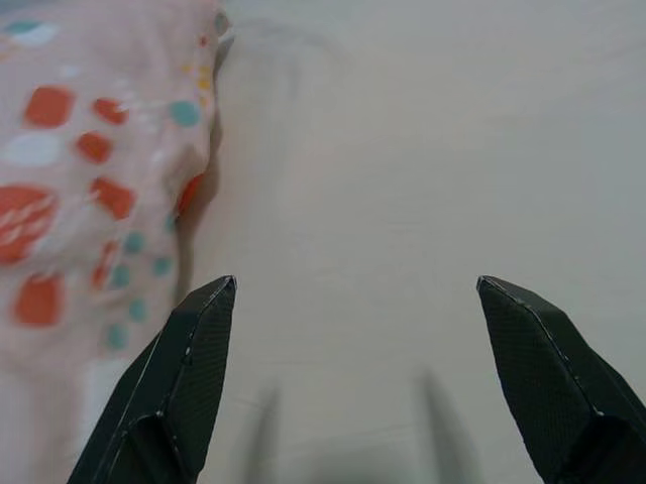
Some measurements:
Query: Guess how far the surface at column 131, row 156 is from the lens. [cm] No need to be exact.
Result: 23 cm
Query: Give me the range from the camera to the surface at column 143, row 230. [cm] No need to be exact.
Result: 22 cm
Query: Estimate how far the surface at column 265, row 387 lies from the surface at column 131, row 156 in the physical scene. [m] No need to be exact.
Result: 0.15 m
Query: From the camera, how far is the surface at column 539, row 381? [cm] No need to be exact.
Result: 8 cm
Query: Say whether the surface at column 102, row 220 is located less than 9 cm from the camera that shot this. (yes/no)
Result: no
